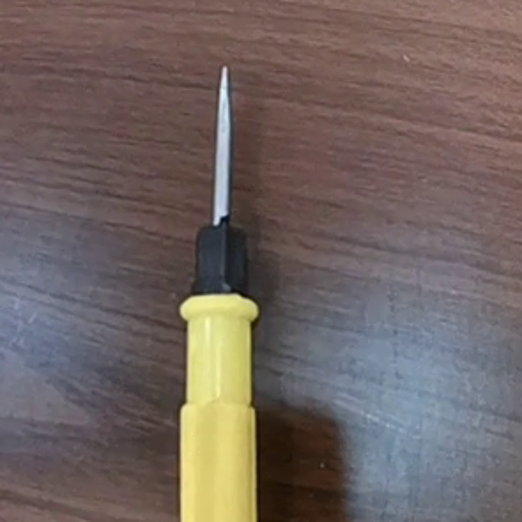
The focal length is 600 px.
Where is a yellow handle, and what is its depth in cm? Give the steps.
Position in the image: (218, 416)
Endpoints: (181, 467), (255, 467)
Size in the image = 255 − 181 = 74 px
Real size ≈ 1.7 cm
Depth = focal length × real size ÷ size in the image = 600 × 1.7 ÷ 74 = 13.8 cm
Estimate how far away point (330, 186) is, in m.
0.162
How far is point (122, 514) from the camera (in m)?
0.148
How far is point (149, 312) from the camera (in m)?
0.160
